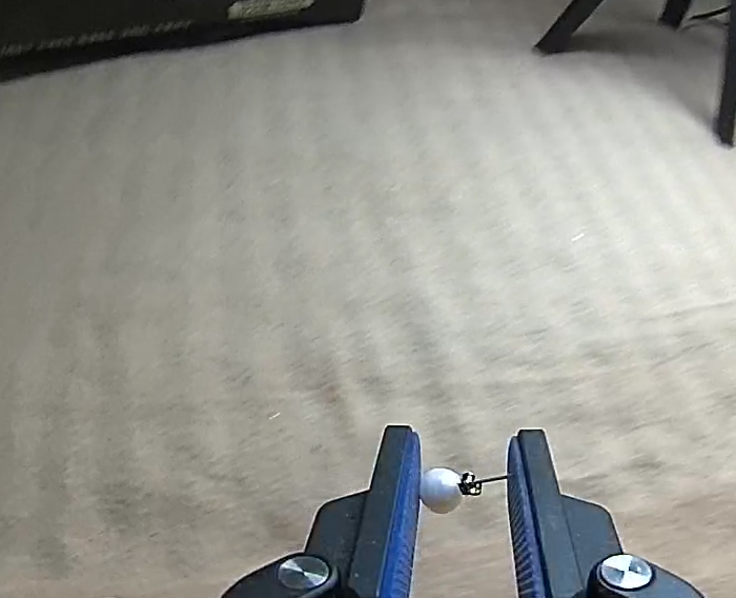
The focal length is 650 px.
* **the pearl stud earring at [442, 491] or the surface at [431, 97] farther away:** The surface at [431, 97].
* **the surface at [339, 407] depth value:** 0.205 m.
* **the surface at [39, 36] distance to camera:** 0.287 m.
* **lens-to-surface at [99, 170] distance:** 0.262 m.
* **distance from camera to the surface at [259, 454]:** 0.193 m.
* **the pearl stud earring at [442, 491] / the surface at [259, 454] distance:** 0.090 m.
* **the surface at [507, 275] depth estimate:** 0.242 m.
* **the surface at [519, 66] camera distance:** 0.334 m.
